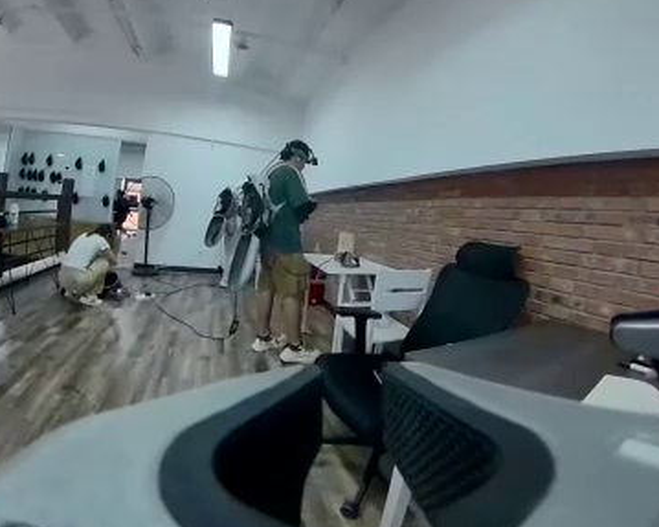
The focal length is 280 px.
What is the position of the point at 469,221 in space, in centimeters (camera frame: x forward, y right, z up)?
(143.4, 78.6, 23.0)

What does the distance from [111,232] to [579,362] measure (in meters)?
4.90

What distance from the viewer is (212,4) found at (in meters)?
2.11

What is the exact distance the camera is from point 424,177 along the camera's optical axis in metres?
1.66

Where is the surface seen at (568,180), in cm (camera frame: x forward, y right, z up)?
(89.4, 100.3, 33.0)

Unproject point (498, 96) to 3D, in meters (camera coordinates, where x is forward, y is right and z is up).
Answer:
(1.059, 0.818, 0.807)

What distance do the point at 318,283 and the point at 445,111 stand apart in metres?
2.41

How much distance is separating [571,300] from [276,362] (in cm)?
185.9

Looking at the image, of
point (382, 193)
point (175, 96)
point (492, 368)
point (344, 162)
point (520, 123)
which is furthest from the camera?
point (175, 96)

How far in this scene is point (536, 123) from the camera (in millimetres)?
894

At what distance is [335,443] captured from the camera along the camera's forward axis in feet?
3.80

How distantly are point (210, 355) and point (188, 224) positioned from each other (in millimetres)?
2674

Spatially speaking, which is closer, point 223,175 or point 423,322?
point 423,322

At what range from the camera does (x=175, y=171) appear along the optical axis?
12.426 feet

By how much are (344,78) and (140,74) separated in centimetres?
317.3

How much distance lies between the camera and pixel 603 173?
0.75m

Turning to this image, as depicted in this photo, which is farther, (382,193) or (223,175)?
(223,175)

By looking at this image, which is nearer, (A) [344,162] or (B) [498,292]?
(B) [498,292]

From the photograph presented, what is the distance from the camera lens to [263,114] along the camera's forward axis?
4.12 m

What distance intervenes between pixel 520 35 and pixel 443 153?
0.75m

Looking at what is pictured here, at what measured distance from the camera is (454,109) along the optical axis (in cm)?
134.3

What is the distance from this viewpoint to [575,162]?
84.8cm

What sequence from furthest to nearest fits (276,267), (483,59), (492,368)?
(276,267)
(483,59)
(492,368)
